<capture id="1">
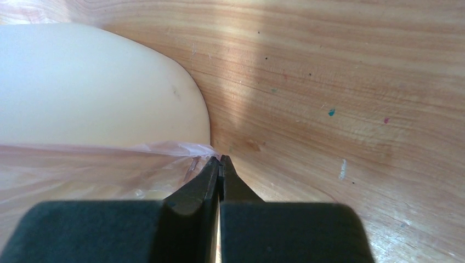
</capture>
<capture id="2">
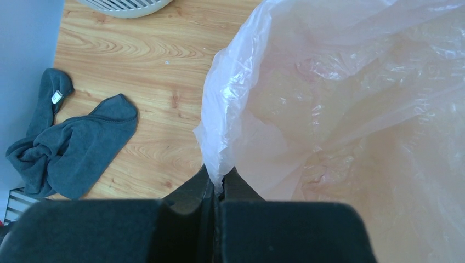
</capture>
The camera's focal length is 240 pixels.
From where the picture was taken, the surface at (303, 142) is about 32.2 cm away.
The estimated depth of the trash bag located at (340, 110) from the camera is 30.9 cm.
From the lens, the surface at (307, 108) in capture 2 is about 29.7 cm away.
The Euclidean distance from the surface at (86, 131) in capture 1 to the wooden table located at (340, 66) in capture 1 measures 11.9 cm.
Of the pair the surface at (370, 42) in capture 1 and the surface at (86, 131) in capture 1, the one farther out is the surface at (86, 131) in capture 1.
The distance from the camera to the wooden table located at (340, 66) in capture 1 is 9.3 cm.
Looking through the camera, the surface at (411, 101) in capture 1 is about 8.2 cm away.
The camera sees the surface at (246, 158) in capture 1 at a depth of 15.1 cm.
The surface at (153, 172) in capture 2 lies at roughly 48.3 cm from the camera.
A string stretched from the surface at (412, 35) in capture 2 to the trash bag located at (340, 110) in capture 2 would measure 11.4 cm.
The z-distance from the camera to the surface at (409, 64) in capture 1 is 7.9 cm.
